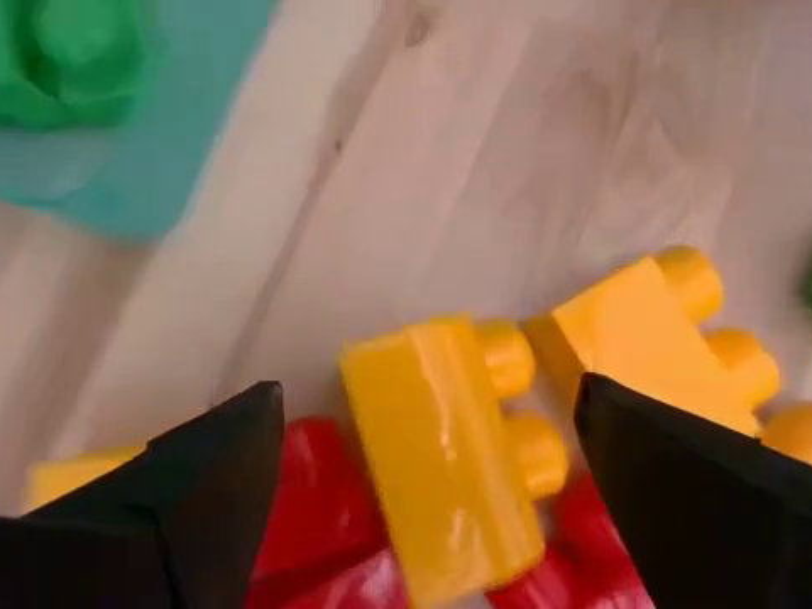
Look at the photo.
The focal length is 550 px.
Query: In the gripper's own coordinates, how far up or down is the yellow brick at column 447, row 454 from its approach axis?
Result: 0.027 m down
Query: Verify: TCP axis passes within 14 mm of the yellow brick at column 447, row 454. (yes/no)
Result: no
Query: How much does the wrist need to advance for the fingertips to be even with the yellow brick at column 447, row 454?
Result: 0.020 m
